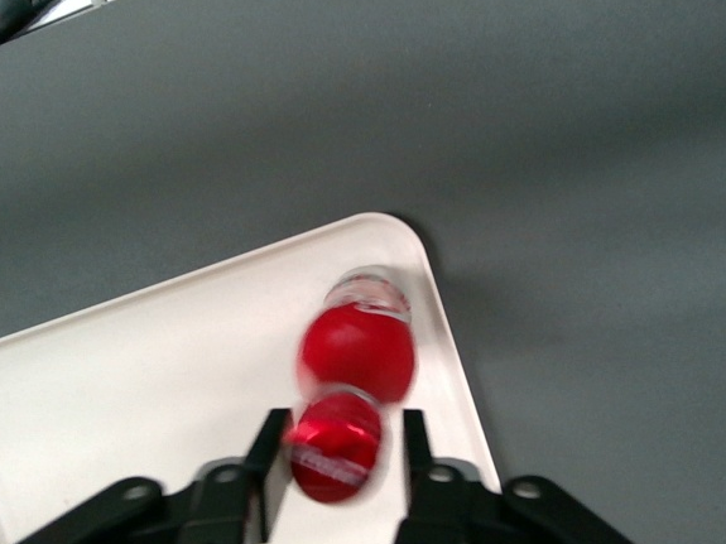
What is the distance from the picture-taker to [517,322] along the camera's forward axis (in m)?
0.30

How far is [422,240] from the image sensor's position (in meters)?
0.30

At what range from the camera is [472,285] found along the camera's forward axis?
0.995 ft

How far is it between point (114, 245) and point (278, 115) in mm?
142

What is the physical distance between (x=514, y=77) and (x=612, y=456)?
0.24 meters

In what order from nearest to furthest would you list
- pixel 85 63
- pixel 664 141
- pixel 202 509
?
pixel 202 509
pixel 664 141
pixel 85 63

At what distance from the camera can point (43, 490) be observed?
1.151 feet

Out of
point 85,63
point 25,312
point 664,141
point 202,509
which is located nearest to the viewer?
point 202,509

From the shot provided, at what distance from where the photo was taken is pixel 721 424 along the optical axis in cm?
29.1

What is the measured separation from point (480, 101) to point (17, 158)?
31.1 centimetres

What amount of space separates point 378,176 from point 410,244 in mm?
47

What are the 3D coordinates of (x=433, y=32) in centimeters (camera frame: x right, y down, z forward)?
(4.3, -14.6, 29.3)

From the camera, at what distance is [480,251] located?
0.30 meters

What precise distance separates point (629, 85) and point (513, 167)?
81 millimetres

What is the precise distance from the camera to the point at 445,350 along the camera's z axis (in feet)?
1.01

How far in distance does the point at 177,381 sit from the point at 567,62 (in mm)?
321

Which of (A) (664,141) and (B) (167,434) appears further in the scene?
(B) (167,434)

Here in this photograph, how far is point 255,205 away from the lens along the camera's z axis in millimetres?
315

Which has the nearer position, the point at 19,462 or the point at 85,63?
the point at 85,63

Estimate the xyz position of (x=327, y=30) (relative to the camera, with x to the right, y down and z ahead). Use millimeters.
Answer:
(-22, -150, 300)

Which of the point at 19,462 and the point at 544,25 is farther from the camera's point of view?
the point at 19,462

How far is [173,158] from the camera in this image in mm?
319

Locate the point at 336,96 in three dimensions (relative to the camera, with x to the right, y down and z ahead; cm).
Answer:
(-1.6, -11.0, 30.3)
